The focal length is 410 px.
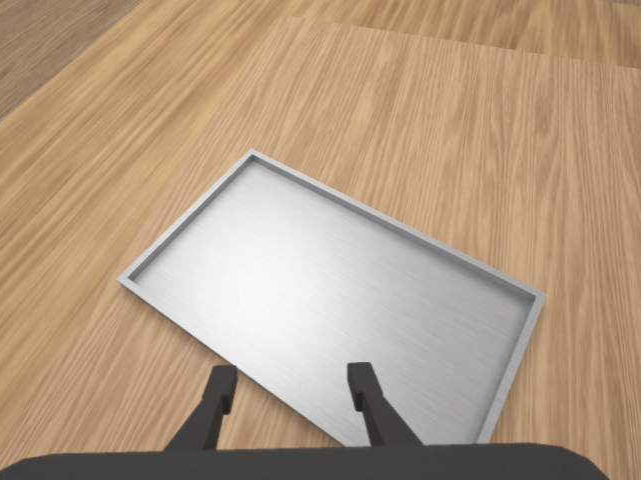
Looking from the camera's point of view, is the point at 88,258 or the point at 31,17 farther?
the point at 31,17

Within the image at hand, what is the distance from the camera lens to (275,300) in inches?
10.66

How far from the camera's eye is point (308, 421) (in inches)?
9.00

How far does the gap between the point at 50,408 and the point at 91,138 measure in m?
0.232

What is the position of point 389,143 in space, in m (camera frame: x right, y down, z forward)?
(0.059, -0.084, 0.359)

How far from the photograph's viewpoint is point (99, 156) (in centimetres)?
34.3

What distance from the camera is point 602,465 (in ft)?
0.750

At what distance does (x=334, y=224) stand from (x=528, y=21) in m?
0.358

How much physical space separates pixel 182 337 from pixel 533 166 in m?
0.303

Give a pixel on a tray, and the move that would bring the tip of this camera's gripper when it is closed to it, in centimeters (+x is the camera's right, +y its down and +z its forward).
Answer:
[337, 302], offset (2.1, -0.9, 11.7)

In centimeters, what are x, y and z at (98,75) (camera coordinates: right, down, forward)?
(-22.7, -16.9, 40.4)

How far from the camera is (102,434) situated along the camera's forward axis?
225 millimetres

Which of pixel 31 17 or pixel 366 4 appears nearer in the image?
pixel 366 4

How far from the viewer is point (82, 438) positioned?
0.732 feet

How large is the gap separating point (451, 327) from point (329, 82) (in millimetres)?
263

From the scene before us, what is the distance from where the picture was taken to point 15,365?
0.799ft

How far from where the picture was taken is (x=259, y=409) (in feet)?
0.774
